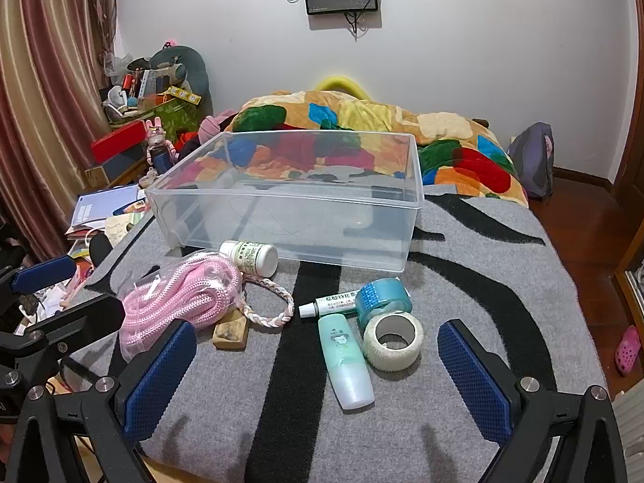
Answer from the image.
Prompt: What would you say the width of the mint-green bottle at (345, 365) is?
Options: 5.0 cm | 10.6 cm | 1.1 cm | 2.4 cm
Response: 2.4 cm

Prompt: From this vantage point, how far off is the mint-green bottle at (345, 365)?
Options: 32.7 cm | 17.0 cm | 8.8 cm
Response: 17.0 cm

